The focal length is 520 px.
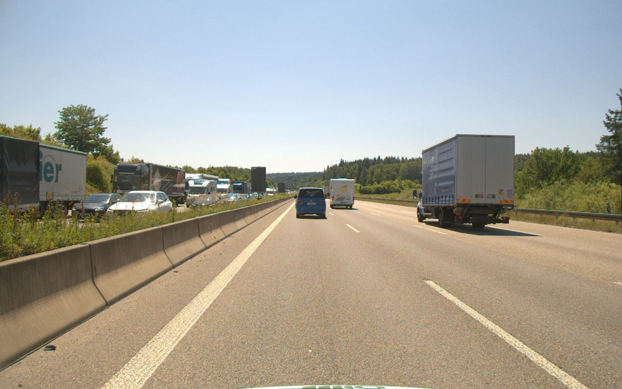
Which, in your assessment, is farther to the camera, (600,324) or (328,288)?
(328,288)

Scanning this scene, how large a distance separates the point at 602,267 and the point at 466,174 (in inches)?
398

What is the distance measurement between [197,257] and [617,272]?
357 inches

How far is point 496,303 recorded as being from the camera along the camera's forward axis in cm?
750

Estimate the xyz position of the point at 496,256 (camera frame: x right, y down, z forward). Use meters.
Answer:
(4.60, 1.59, 13.33)

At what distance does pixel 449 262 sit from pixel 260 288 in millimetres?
5310

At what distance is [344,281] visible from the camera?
9.21 meters

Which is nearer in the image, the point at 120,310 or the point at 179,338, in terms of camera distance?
the point at 179,338

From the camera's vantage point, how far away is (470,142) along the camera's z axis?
2148 cm

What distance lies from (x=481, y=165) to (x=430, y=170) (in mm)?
5560

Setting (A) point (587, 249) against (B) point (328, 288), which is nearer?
(B) point (328, 288)

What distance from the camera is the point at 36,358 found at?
15.9ft

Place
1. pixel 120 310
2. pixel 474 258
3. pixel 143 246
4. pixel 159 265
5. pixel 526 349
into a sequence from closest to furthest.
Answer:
pixel 526 349 < pixel 120 310 < pixel 143 246 < pixel 159 265 < pixel 474 258

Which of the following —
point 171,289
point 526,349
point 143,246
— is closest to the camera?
point 526,349

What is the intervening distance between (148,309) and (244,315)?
1.35 metres

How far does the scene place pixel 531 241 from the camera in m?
18.0

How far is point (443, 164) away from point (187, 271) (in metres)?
17.0

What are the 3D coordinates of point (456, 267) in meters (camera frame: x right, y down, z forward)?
(3.00, 1.54, 11.12)

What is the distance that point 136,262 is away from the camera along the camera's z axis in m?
8.51

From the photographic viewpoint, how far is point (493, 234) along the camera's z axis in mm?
20885

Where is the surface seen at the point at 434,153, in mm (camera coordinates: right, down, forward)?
(5964, -1821, 26394)

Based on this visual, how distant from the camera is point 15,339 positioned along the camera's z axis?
15.6 feet

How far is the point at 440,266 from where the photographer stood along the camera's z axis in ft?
36.9
